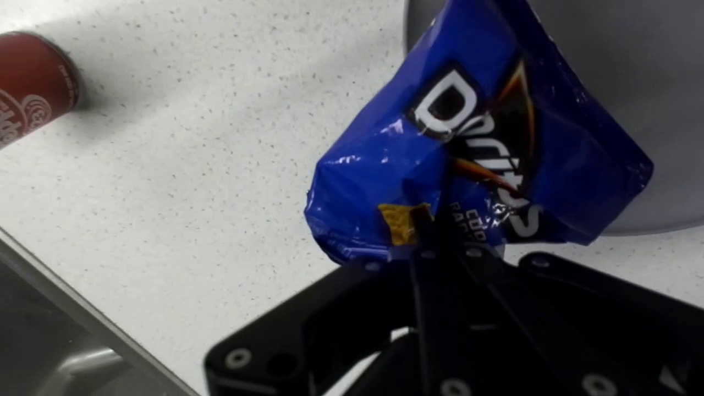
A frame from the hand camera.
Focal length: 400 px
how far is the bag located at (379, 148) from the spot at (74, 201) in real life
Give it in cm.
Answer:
32.1 centimeters.
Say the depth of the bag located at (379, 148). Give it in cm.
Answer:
13.9 centimeters.
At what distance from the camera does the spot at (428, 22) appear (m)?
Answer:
0.216 meters.
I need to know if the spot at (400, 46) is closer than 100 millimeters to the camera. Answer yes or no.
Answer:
No.
